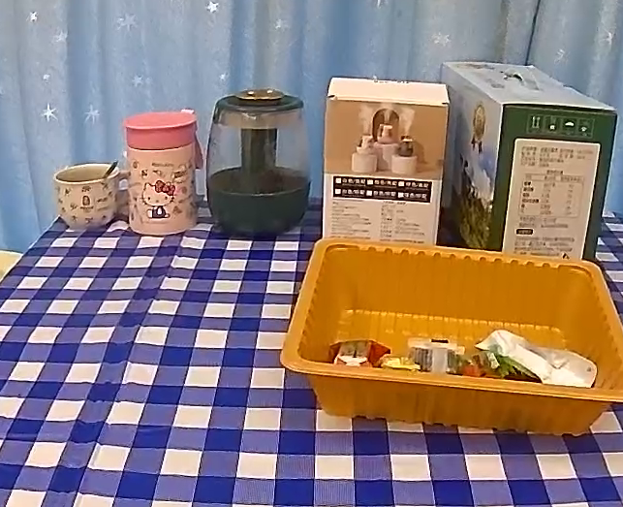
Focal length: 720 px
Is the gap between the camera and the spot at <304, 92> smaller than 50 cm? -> nope
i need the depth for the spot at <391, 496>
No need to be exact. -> roughly 48 cm
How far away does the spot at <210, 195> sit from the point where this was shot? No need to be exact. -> roughly 88 cm
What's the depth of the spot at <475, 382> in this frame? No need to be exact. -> roughly 50 cm
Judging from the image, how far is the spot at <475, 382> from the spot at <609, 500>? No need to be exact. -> roughly 13 cm
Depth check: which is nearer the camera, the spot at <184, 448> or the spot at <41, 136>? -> the spot at <184, 448>
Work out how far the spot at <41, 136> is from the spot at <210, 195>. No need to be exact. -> roughly 54 cm
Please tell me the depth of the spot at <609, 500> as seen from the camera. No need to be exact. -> roughly 47 cm
